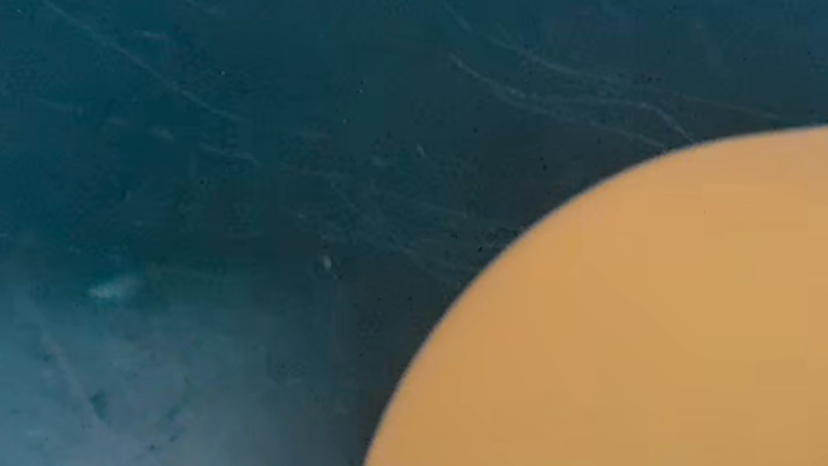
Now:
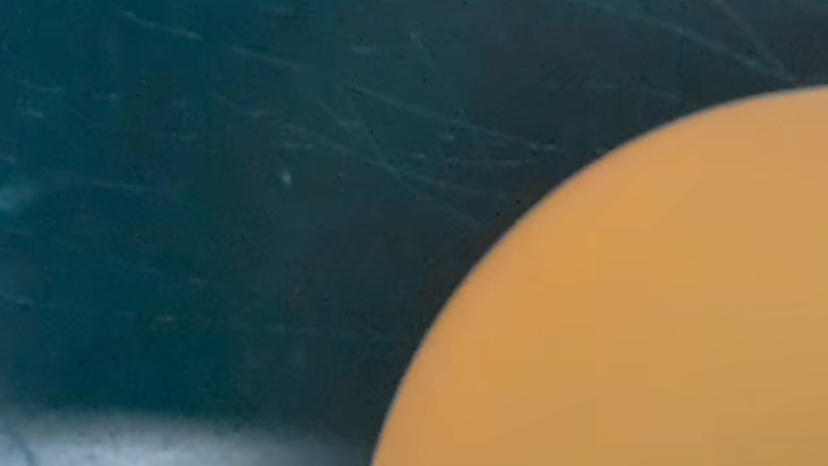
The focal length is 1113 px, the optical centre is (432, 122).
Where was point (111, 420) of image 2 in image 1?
[197, 463]
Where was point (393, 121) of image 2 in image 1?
[406, 216]
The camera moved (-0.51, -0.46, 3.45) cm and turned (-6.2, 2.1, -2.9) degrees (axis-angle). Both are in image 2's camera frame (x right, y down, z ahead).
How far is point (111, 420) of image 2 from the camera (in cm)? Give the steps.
Match in image 1: (197, 463)
Lens distortion: small, but non-square pixels can throw off triangulation
Depth ≈ 11.6 cm
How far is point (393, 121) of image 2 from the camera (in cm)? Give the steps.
Match in image 1: (406, 216)
Lens distortion: small
With the camera's turn undone = (406, 216) rotated by (6.2, -2.1, 2.9) degrees = (364, 93)
Disparity in x = 364 − 393 = -29 px
Pixels from centre = 364 − 432 = -68 px
Depth = (focal length × move right − pixels from centre × move ahead) ÷ disparity = (1113 × (-0.51) − (-68) × 3.45) ÷ (-29) = (-567.63 − (-234.6)) ÷ (-29) = -333.03 ÷ (-29) = 11.5 cm
